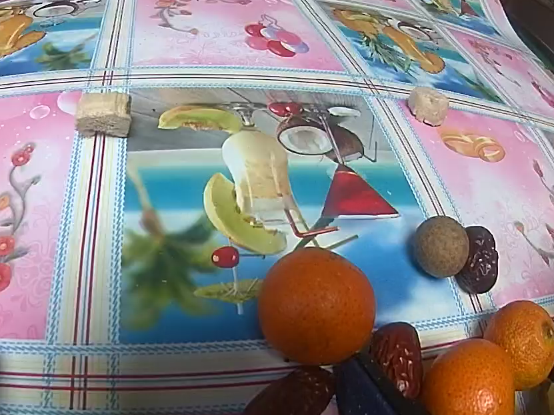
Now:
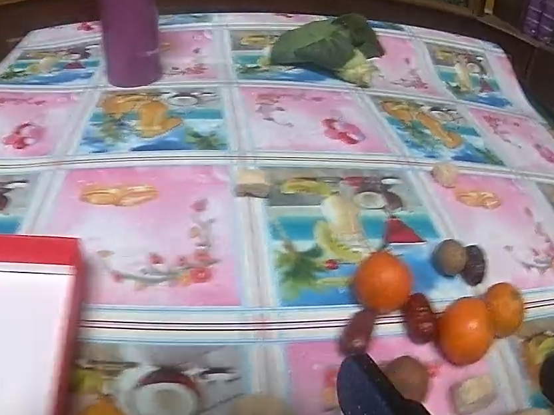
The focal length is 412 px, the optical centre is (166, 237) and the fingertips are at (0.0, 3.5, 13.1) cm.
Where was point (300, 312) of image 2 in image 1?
[151, 355]
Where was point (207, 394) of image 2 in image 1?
out of view
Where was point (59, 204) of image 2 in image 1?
out of view
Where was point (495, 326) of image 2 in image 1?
[514, 387]
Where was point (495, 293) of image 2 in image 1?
[514, 323]
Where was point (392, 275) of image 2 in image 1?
[338, 295]
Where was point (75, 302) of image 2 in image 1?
out of view
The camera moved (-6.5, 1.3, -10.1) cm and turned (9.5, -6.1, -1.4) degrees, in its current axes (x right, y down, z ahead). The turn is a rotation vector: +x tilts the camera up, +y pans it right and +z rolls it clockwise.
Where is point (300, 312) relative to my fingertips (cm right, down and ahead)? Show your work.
In image 1: (151, 355)
Lens distortion: small
Without the rotation = (151, 355) rotated by (-9.5, 6.1, 1.4) degrees = (192, 434)
Shift in y = 434 - 312 = 122 px
Pixels from centre = 434 - 237 = 197 px
Depth = (focal length × move down - pixels from centre × move ahead) / shift = (412 × 1.3 - 197 × (-10.1)) / 122 = (535.6 - (-1989.7)) / 122 = 2525.3 / 122 = 20.7 cm
Right of the camera ≈ 7.1 cm
Down from the camera ≈ 4.0 cm
Offset = (right, down, depth) - fingertips = (7.1, 4.0, 20.7) - (0.0, 3.5, 13.1) = (7.1, 0.5, 7.6) cm
Between the fingers? no
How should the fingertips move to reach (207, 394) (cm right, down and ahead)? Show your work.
In image 1: out of view, so can't triangulate
Estimated depth ≈ 18.1 cm
Right of the camera ≈ 1.9 cm
Down from the camera ≈ 7.3 cm
Offset = (right, down, depth) - fingertips = (1.9, 7.3, 18.1) - (0.0, 3.5, 13.1) = (1.9, 3.8, 5.0) cm
Between the fingers? no
